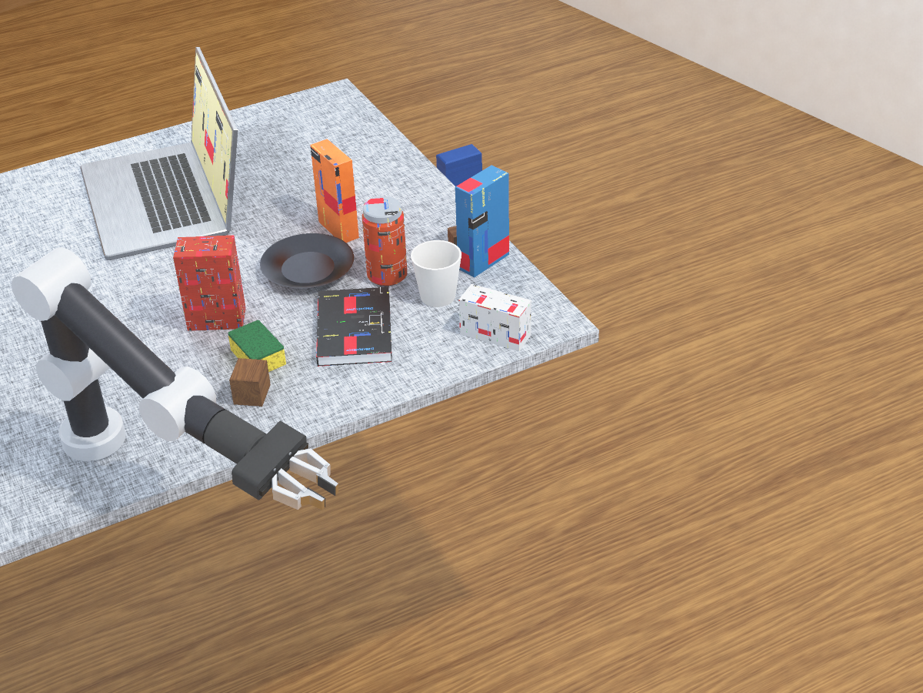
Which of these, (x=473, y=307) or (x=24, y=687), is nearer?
(x=473, y=307)

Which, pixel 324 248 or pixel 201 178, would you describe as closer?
pixel 324 248

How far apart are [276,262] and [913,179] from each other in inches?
103.32

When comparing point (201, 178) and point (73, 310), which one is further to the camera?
point (201, 178)

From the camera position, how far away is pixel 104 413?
6.873 feet

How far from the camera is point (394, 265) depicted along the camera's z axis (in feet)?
7.88

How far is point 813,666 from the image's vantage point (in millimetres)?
2906

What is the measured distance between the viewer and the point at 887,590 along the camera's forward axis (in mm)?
3061

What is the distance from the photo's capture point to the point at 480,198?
2353 millimetres

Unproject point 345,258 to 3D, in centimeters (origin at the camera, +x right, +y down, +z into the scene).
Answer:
(-21.1, -16.1, 247.7)

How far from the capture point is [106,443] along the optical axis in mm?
2090

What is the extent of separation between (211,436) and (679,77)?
3.42 meters

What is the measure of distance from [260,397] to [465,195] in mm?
504

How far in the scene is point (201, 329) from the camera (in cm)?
234.5

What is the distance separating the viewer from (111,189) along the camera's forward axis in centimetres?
268.1

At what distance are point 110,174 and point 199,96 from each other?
24.0 cm

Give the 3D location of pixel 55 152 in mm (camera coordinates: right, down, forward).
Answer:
(-1384, -662, 4630)
